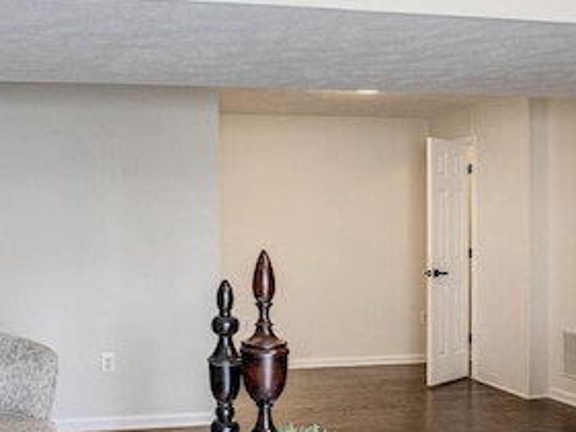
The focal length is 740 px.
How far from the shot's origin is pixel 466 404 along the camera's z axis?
5.38m

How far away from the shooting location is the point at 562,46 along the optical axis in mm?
3069

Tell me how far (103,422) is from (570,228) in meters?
3.56

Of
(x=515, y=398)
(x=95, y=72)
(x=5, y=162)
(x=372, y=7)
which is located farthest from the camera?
(x=515, y=398)

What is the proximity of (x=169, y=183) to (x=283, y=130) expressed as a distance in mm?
2386

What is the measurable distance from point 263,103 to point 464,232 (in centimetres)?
208

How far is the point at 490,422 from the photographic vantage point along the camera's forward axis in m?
4.82

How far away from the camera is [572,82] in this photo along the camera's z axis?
3765 millimetres

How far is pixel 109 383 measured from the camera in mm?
4705

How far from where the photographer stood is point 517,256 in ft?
18.8

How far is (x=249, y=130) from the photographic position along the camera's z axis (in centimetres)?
698

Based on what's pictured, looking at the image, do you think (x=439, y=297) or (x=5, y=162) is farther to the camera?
(x=439, y=297)

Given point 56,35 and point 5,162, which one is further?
point 5,162

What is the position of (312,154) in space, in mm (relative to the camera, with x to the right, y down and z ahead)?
(234, -568, 7064)

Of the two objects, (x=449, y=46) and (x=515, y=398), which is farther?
(x=515, y=398)

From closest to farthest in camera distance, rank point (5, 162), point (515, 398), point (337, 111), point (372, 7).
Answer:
point (372, 7) < point (5, 162) < point (515, 398) < point (337, 111)

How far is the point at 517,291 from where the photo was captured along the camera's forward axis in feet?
18.7

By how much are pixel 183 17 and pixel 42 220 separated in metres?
2.48

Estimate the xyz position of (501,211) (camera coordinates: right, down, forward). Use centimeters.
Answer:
(172, -2, 596)

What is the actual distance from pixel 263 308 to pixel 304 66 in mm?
1514

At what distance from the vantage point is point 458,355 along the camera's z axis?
6.35 metres

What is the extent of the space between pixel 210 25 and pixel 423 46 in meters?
0.87

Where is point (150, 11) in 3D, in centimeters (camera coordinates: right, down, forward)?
(-46, -69, 257)
